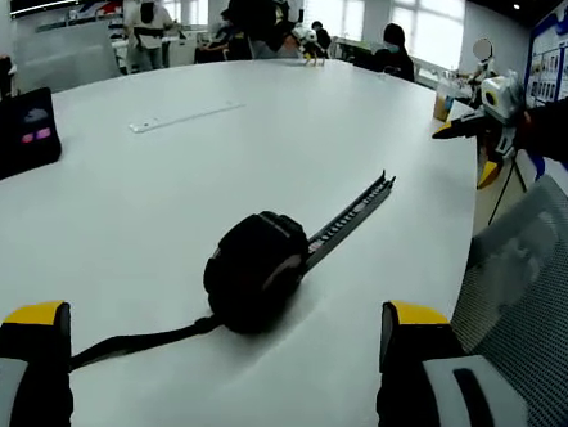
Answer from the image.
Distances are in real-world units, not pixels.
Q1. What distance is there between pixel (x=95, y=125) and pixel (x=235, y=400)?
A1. It comes to 23.2 in.

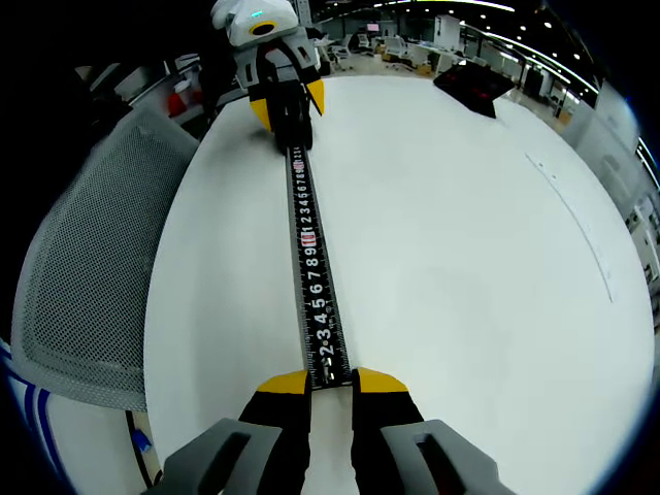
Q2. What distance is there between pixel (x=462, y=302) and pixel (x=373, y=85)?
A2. It comes to 19.6 in.

